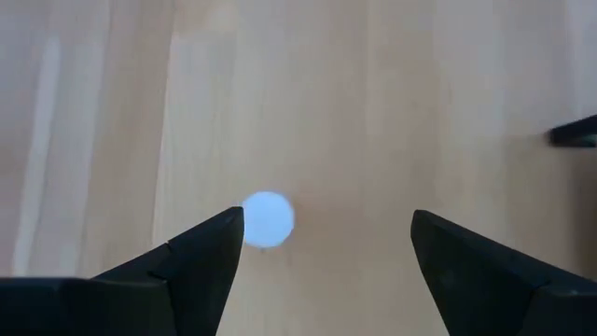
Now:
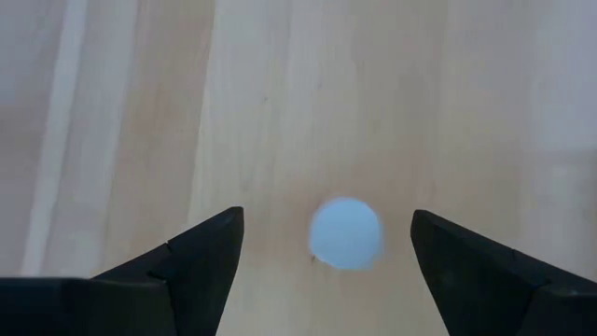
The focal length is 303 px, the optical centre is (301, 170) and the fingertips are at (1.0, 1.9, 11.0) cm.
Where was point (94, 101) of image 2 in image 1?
[69, 134]
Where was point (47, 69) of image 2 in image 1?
[28, 110]
